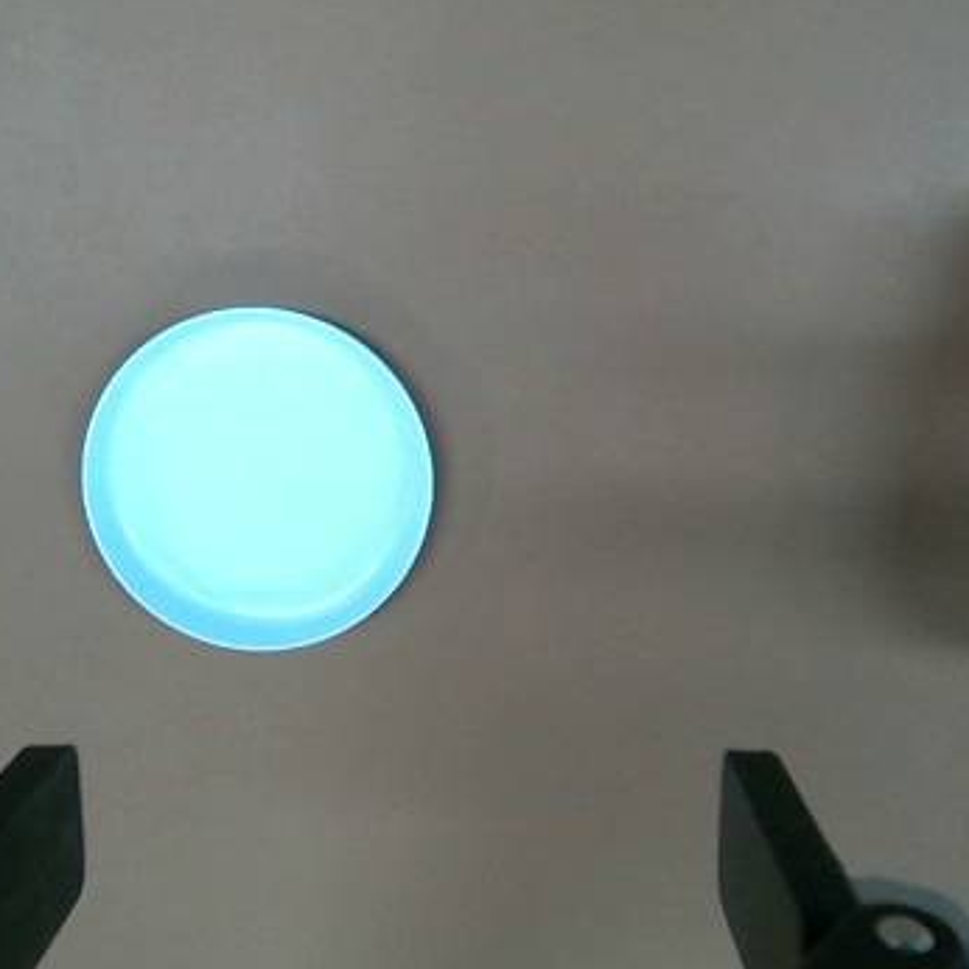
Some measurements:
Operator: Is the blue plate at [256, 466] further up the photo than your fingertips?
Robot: Yes
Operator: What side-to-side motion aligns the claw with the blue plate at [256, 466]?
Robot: Left: 10.5 centimeters
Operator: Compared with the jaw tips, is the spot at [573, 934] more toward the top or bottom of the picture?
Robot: Bottom
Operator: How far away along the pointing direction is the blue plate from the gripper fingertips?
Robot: 42.3 centimeters
